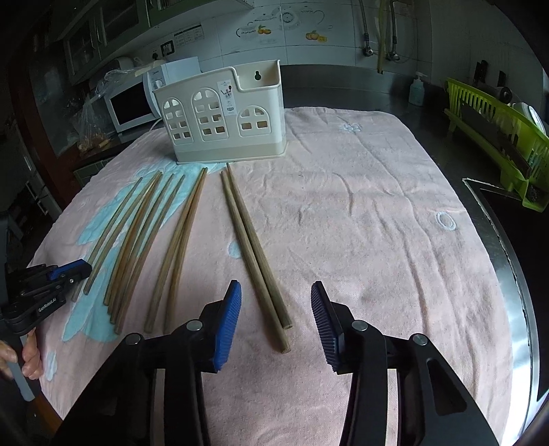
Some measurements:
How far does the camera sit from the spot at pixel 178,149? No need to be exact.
31cm

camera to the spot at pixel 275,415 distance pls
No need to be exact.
10cm

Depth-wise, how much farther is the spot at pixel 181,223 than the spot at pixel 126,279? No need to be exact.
4cm

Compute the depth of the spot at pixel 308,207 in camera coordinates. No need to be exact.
21cm

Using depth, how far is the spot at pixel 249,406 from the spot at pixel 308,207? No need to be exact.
18cm

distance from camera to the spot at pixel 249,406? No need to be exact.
10cm

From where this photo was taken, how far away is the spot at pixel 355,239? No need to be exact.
18cm

